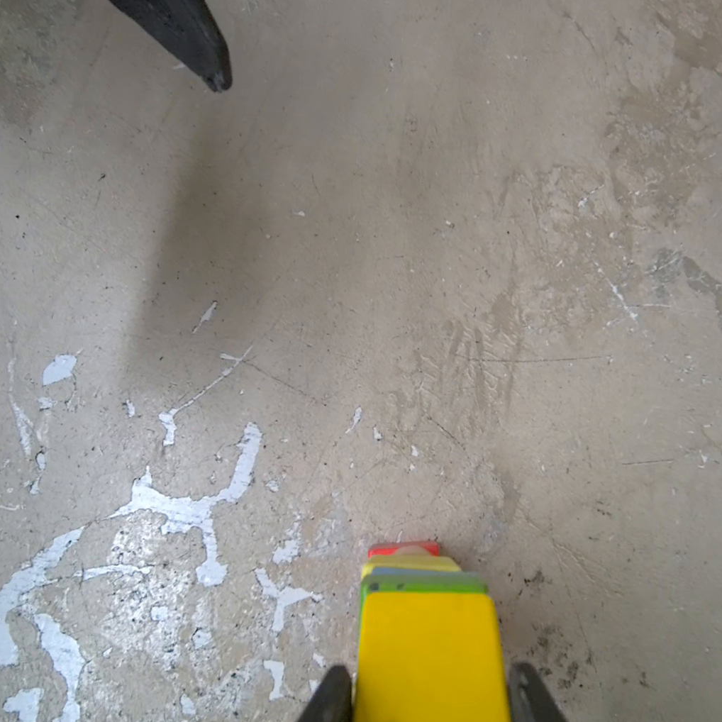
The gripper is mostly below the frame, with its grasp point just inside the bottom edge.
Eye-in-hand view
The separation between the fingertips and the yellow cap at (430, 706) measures 0.5 cm.
